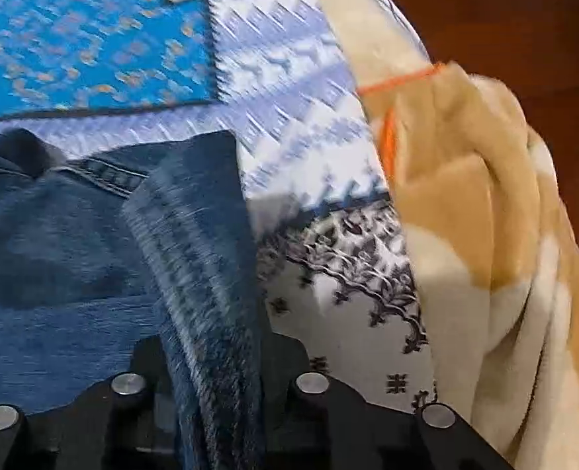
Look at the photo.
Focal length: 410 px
From where the picture was taken, the tan blanket at (489, 231) is about 6.1 inches away.
When the patchwork bedspread at (92, 32) and point (378, 365) are compared by camera distance, the farther is the patchwork bedspread at (92, 32).
Of the pair point (327, 35) and point (495, 409), the one farther out is point (327, 35).
Point (17, 418) lies at roughly 2.3 inches from the camera.
The estimated distance from the tan blanket at (489, 231) to the patchwork bedspread at (92, 32) is 12.3 inches.
The distance from the camera to point (452, 211) is 5.9 inches.
